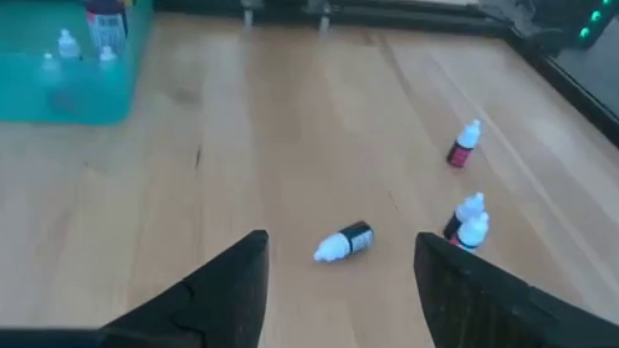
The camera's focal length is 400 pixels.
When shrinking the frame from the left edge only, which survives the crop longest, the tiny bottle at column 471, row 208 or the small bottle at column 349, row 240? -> the tiny bottle
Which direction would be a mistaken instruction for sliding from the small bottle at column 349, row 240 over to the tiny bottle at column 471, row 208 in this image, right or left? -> left
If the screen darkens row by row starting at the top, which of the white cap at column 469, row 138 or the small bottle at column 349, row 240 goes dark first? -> the white cap
